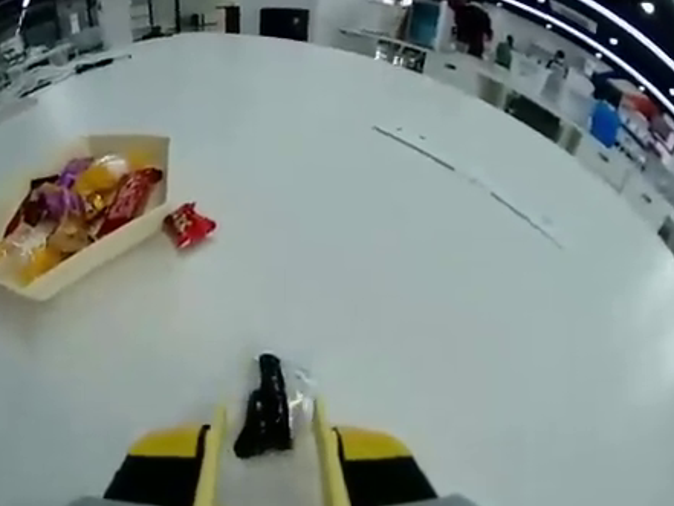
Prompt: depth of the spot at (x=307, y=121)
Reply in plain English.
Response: 40.5 centimeters or so.

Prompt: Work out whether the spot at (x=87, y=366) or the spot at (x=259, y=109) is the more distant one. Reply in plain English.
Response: The spot at (x=259, y=109) is farther.

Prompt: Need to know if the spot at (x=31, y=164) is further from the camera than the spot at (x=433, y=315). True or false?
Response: true

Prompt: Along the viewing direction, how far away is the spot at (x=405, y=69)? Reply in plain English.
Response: I'd say 88.5 centimeters.

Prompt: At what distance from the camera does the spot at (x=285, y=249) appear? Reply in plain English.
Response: 22.3 centimeters.

